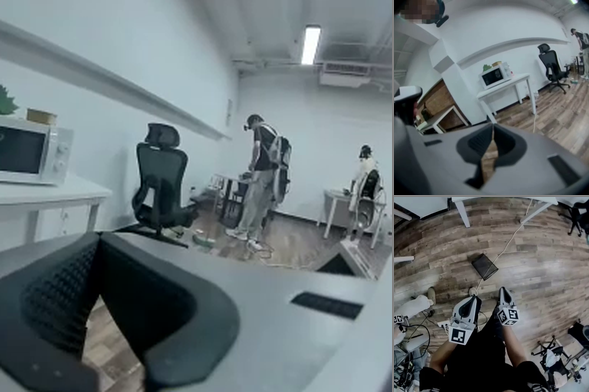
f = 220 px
Question: What's the distance between pixel (116,99) and the microwave located at (12,148)? Answer in a sentence.
Answer: The Euclidean distance from pixel (116,99) to the microwave located at (12,148) measures 1.23 metres.

Question: depth from camera for pixel (116,99)
Answer in a sentence.
Answer: The distance between the lens and pixel (116,99) is 1.59 metres.

Question: Distance from camera: which is greater, pixel (272,229) or the microwave located at (12,148)? Answer in a sentence.
Answer: For pixel (272,229) versus the microwave located at (12,148), the deeper object is pixel (272,229).

Question: I need to know if pixel (272,16) is closer than 2 metres to the camera.
Answer: no

